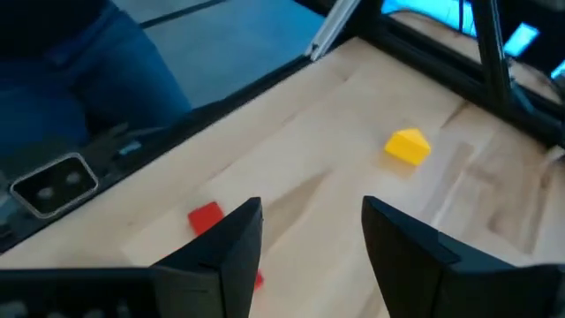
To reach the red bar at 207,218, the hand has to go left.
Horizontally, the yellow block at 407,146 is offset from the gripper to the right.
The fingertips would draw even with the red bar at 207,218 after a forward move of 4 inches.
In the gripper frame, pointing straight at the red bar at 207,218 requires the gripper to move down.
